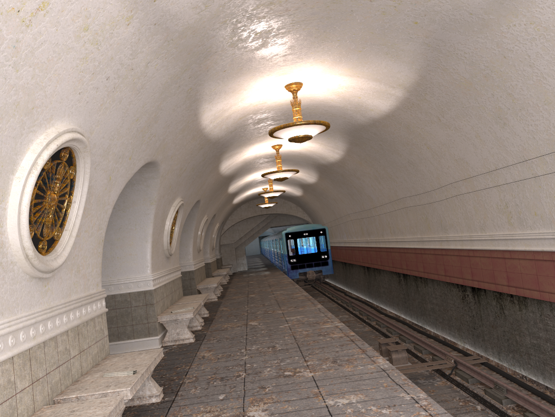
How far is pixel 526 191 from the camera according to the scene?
6.53 m

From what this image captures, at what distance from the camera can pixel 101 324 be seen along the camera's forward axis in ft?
17.2

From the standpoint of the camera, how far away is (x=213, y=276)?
2055cm

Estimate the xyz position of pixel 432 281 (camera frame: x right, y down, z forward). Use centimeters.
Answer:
(349, 164, 1083)

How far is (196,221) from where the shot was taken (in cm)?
1396

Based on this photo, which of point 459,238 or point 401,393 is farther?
point 459,238

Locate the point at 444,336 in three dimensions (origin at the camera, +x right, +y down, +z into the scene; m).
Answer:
(3.65, 2.80, 10.48)

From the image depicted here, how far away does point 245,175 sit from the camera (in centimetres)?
1614

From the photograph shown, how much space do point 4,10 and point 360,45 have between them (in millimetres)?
4681

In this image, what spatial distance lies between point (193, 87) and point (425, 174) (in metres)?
5.33

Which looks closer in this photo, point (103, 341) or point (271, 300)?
point (103, 341)

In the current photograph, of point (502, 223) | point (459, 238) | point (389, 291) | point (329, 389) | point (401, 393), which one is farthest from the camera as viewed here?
point (389, 291)

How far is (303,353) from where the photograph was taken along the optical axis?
21.1 ft

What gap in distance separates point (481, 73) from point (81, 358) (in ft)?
17.8

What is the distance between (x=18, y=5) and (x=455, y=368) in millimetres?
8205

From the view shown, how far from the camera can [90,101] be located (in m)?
3.97

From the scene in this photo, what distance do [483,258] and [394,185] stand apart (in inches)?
143

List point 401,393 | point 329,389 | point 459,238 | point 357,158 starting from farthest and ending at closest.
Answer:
point 357,158
point 459,238
point 329,389
point 401,393

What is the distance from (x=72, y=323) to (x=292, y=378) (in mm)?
2394

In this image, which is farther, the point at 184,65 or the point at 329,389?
the point at 184,65

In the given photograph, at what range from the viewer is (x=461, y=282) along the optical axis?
9.08m

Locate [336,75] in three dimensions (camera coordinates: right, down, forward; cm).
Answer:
(91, -205, 745)

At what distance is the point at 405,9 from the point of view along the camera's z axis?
17.2ft
